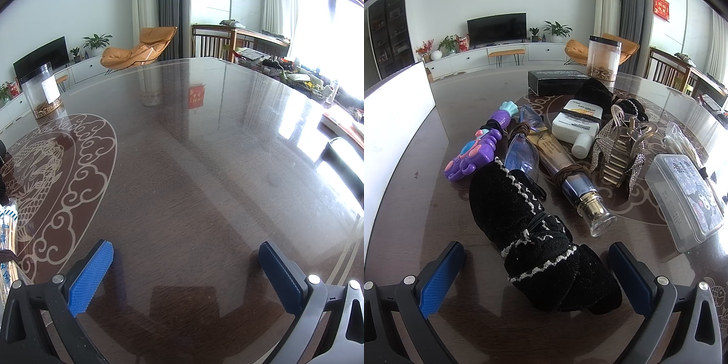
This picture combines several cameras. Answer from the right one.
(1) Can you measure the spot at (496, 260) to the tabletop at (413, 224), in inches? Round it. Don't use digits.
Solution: three inches
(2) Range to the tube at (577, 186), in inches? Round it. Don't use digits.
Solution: five inches
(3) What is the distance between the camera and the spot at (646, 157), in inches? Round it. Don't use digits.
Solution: seven inches
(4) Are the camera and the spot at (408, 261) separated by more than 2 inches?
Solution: yes
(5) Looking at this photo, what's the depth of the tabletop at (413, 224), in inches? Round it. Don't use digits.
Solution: five inches
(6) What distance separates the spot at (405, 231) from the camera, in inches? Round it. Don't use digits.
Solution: four inches
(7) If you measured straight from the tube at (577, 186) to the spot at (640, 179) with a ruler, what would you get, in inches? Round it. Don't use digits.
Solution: three inches
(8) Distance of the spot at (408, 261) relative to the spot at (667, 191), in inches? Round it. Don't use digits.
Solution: nine inches
